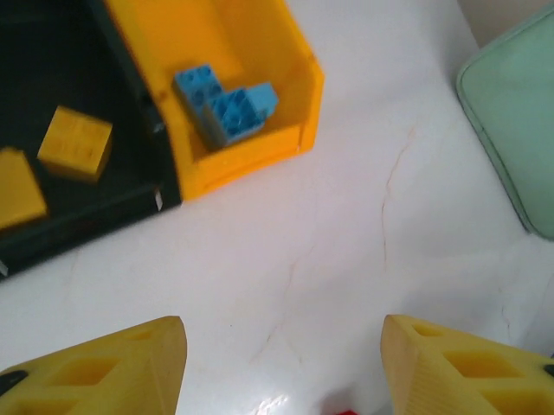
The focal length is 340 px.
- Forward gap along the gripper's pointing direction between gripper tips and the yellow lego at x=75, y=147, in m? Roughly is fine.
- 0.13 m
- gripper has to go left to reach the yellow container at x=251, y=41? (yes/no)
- Yes
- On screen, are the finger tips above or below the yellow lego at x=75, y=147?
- Below
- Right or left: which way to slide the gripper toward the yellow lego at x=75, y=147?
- Left
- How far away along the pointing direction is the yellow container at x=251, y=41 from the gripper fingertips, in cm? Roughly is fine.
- 25 cm
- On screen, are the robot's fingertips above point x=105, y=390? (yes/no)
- Yes
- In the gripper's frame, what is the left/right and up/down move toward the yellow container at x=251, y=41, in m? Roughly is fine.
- Left by 0.03 m, up by 0.07 m
